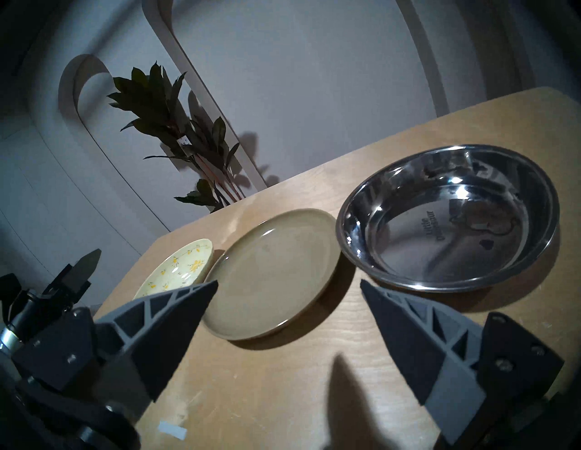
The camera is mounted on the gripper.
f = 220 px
**Question:** Which has the lower depth value, the pale yellow floral plate at pixel (178, 271) or the steel plate at pixel (450, 219)?
**Answer:** The steel plate

**Question:** Would you say the spot at (133, 194) or the olive-tan plate at pixel (272, 273) is farther from the camera?
**Answer:** The spot at (133, 194)

**Question:** What is the distance between the camera and the spot at (285, 164), in millimetres?
**Answer:** Approx. 1723 mm

